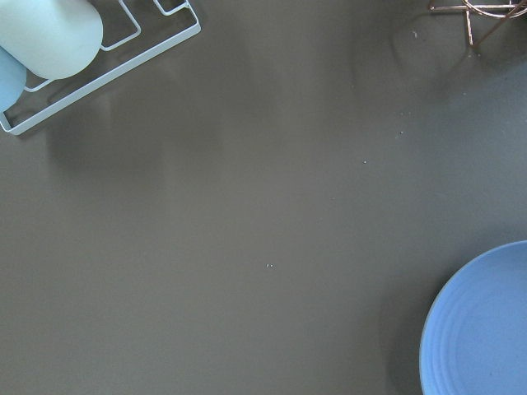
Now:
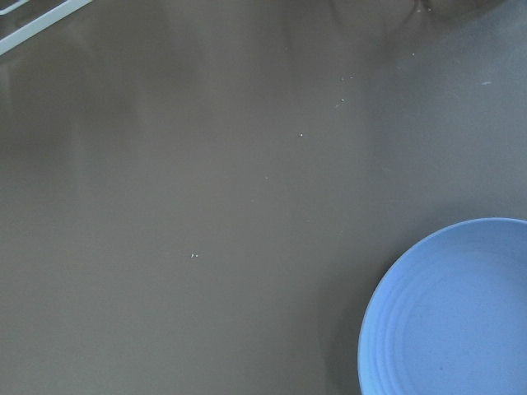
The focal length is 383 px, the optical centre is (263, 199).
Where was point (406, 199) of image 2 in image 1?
[458, 221]
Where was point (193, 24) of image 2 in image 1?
[272, 63]
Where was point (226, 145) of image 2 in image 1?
[298, 169]
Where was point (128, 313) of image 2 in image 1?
[208, 316]
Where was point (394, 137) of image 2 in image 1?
[448, 166]
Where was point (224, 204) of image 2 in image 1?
[296, 221]
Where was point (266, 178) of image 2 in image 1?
[333, 198]
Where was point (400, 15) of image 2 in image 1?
[453, 59]
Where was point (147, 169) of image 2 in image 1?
[229, 188]
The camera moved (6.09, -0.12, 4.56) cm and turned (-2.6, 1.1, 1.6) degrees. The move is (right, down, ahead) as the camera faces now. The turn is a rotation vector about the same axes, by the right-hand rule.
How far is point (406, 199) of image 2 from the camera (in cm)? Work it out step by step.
In image 1: (458, 221)
Lens distortion: small
Corrected for the turn = (458, 221) rotated by (2.6, -1.1, -1.6) degrees = (449, 198)
Disparity in x = 449 - 406 = 43 px
Pixels from centre = 449 - 263 = 186 px
Depth = (focal length * move right - pixels from centre * move ahead) / disparity = (383 * 6.09 - 186 * 4.56) / 43 = (2332.47 - 848.16) / 43 = 1484.31 / 43 = 34.5 cm
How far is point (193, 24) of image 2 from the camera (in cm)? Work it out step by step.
In image 1: (272, 63)
Lens distortion: small
Corrected for the turn = (272, 63) rotated by (2.6, -1.1, -1.6) degrees = (261, 43)
Disparity in x = 261 - 193 = 68 px
Pixels from centre = 261 - 263 = -2 px
Depth = (focal length * move right - pixels from centre * move ahead) / disparity = (383 * 6.09 - (-2) * 4.56) / 68 = (2332.47 - (-9.12)) / 68 = 2341.59 / 68 = 34.4 cm
